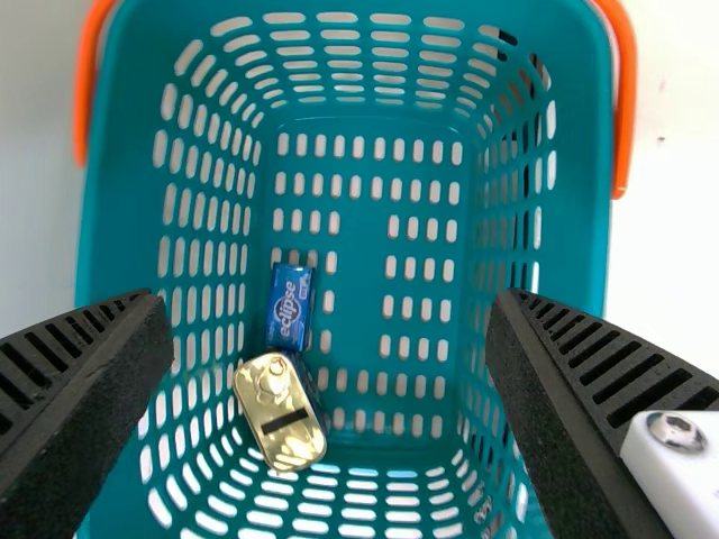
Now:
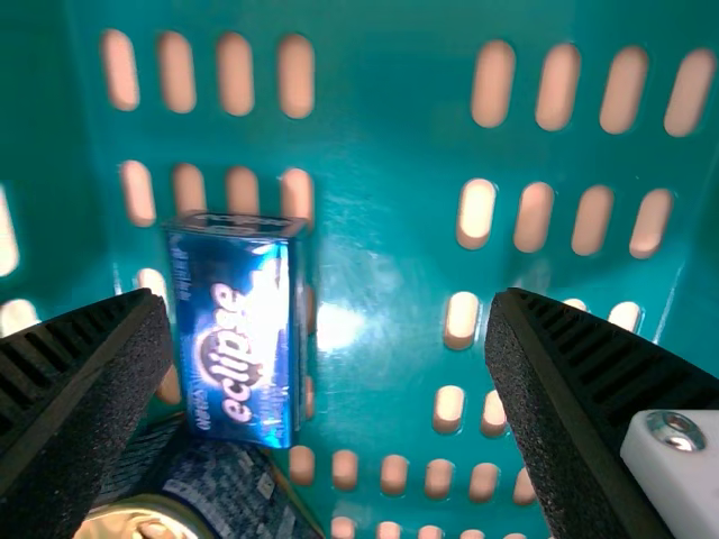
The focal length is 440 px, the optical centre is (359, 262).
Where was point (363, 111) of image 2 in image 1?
[353, 232]
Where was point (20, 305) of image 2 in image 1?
[242, 284]
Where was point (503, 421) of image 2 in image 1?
[407, 352]
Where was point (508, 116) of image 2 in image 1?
[398, 234]
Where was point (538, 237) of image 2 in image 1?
[412, 274]
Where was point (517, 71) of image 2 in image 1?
[400, 221]
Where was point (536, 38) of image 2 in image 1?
[405, 213]
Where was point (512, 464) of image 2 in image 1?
[412, 374]
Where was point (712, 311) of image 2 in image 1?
[467, 296]
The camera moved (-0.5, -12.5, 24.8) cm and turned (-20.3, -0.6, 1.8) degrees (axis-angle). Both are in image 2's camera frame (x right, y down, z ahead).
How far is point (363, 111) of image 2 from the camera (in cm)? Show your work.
Match in image 1: (353, 232)
Lens distortion: small
With the camera's turn undone = (353, 232) rotated by (20.3, 0.6, -1.8) degrees = (354, 64)
Shift in y = 64 - 111 = -47 px
Pixels from centre = 64 - 262 = -198 px
Depth = (focal length * move down - pixels from centre * move ahead) / shift = (440 * (-12.5) - (-198) * 24.8) / (-47) = (-5500 - (-4910.4)) / (-47) = -589.6 / (-47) = 12.5 cm
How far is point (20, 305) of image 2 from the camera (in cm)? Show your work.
Match in image 1: (242, 284)
Lens distortion: small
With the camera's turn undone = (242, 284) rotated by (20.3, 0.6, -1.8) degrees = (240, 128)
Shift in x = 240 - 20 = 220 px
Pixels from centre = 240 - 359 = -119 px
Depth = (focal length * move right - pixels from centre * move ahead) / shift = (440 * (-0.5) - (-119) * 24.8) / 220 = (-220 - (-2951.2)) / 220 = 2731.2 / 220 = 12.4 cm
